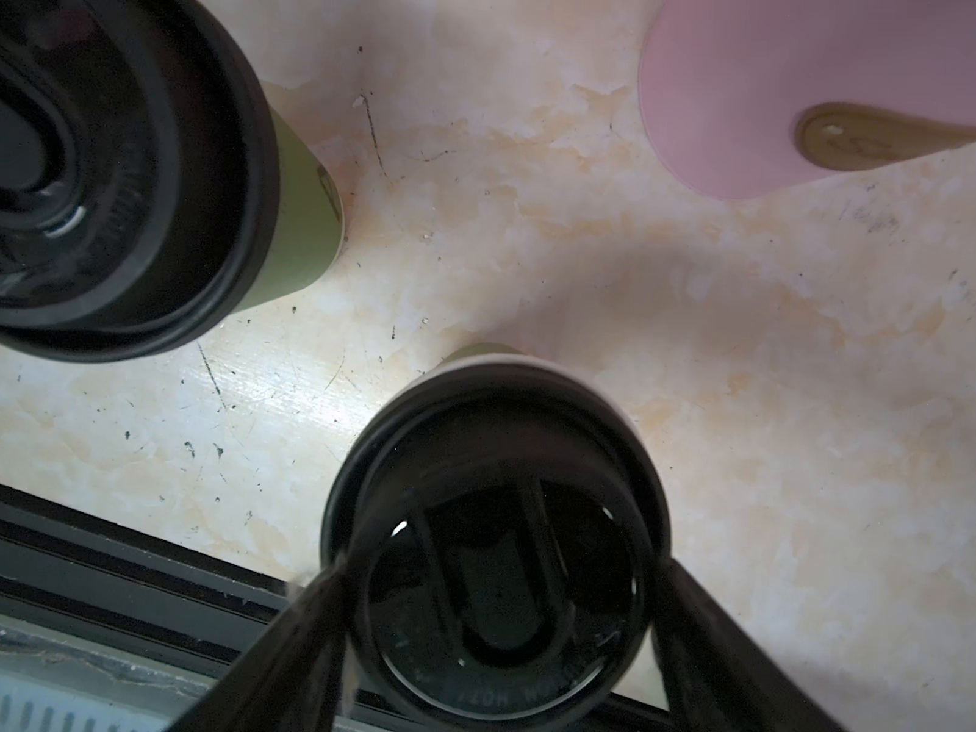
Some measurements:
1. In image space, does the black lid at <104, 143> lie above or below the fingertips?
The black lid at <104, 143> appears above the fingertips in the photo.
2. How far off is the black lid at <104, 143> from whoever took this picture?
Relative to the camera, the black lid at <104, 143> sits at a depth of 8.1 centimetres.
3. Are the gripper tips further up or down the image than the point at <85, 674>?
In the image, the gripper tips appear further up.
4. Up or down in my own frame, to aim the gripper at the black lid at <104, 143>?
In the end effector's frame, the vertical direction toward the black lid at <104, 143> is up.
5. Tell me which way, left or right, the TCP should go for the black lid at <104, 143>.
Horizontally, the black lid at <104, 143> is offset from the gripper to the left.
